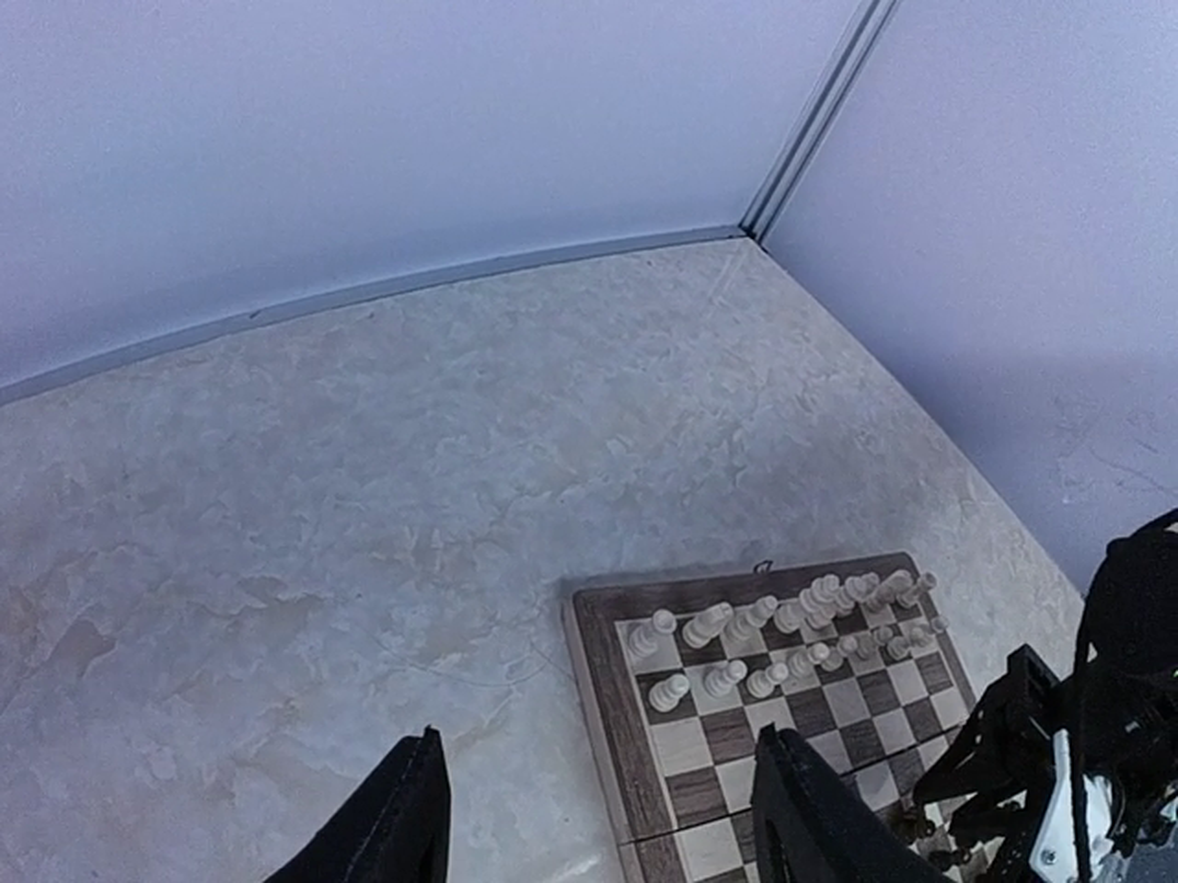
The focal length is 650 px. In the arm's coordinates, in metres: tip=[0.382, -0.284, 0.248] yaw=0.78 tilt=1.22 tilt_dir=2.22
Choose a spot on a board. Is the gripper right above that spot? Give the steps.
Board: pixel (880, 716)
Going straight down, the gripper lands at: (438, 867)
Gap right in the picture ~ 0.266 m
Gap up in the picture ~ 0.087 m
Picture right, in the arm's axes = (cos(yaw), sin(yaw)) = (cos(0.78), sin(0.78)) = (0.711, 0.703)
Picture up, in the arm's axes = (-sin(yaw), cos(yaw)) = (-0.703, 0.711)
Move = gap right * picture right + gap up * picture up = 0.266 * (0.711, 0.703) + 0.087 * (-0.703, 0.711) = (0.128, 0.249) m
Target = tip + move = (0.382, -0.284) + (0.128, 0.249) = (0.510, -0.035) m
Length of the move = sqrt(0.128**2 + 0.249**2) = 0.280 m
Lined up (within 0.02 m)? 0.280 >= 0.02, so no
